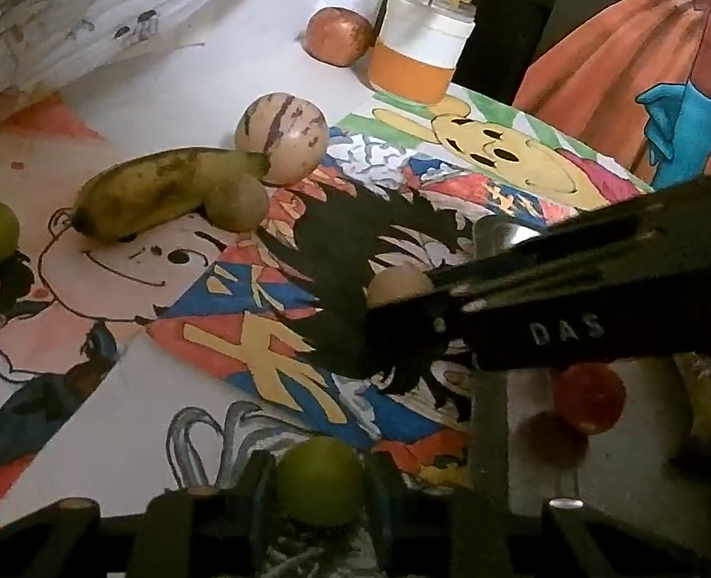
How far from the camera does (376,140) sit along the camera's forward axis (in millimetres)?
400

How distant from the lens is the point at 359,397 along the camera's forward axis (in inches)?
8.34

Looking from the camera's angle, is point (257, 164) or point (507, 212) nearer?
point (257, 164)

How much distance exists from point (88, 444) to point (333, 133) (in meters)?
0.297

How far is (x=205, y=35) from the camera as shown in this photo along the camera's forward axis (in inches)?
16.77

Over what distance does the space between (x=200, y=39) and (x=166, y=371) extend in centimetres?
33.2

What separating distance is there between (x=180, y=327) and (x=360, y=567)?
104 millimetres

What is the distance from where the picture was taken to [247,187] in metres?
0.263

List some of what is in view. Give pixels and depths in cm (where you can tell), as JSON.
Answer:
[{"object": "striped round fruit", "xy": [279, 137], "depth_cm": 29.5}, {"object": "tan fruit", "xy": [394, 283]}, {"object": "green fruit", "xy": [318, 479], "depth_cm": 14.3}, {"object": "banana", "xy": [164, 193], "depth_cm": 24.7}]

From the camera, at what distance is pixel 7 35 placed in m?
0.208

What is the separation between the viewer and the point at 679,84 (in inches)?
27.43

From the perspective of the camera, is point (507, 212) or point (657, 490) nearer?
point (657, 490)

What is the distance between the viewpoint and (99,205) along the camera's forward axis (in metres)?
0.215

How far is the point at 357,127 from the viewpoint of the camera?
440 mm

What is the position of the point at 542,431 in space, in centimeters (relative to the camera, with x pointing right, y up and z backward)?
(7.9, -5.8, -23.0)

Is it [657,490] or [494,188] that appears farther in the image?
[494,188]

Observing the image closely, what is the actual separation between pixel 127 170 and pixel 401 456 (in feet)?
0.527

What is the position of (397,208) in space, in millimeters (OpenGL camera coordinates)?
(25, 48, -347)
